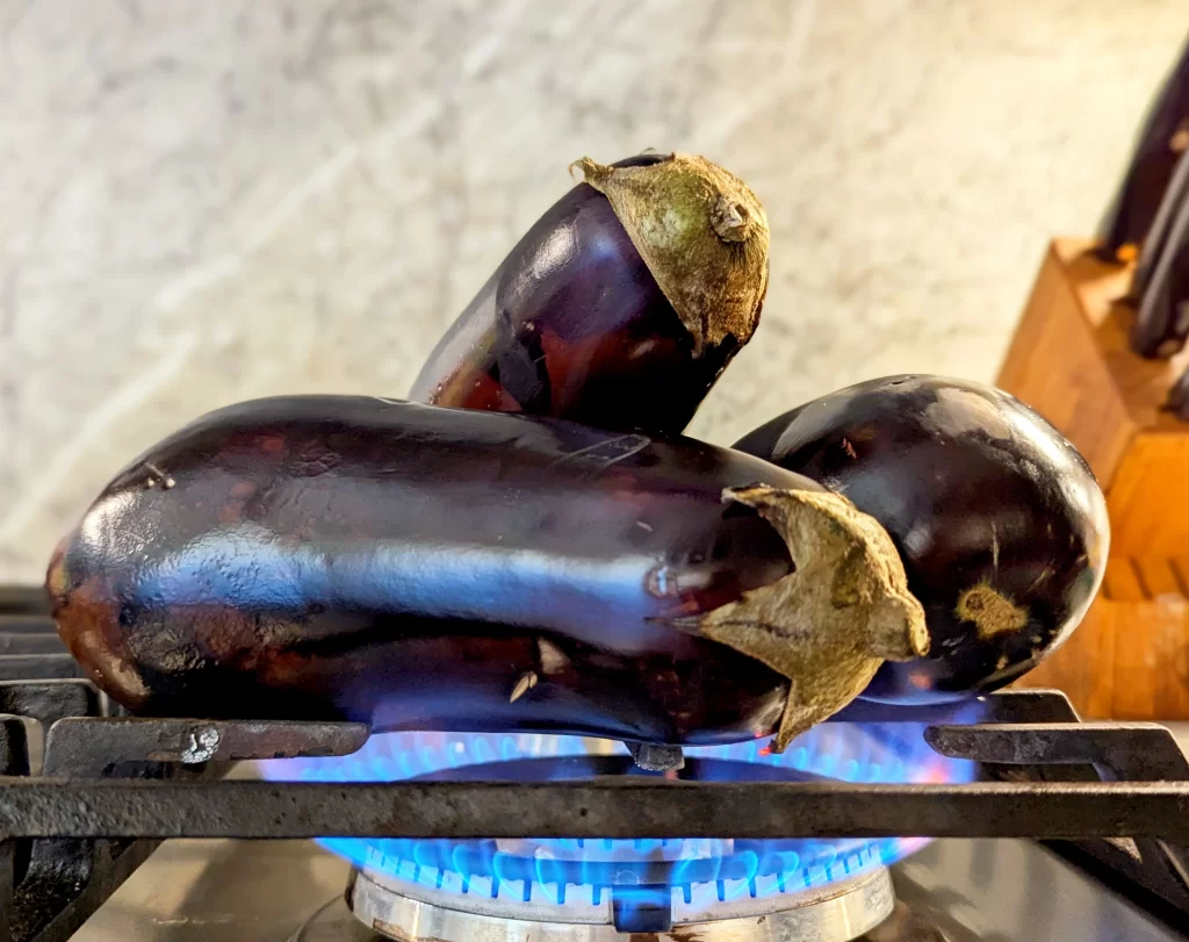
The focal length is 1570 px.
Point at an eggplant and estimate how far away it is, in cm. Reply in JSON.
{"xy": [475, 581], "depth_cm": 37.0}
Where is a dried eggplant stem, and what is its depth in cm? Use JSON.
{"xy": [821, 605], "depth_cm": 35.2}
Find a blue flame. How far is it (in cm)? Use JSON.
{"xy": [629, 856], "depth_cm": 39.8}
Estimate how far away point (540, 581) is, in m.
0.366
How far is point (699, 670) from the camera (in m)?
0.360
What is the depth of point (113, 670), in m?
0.390
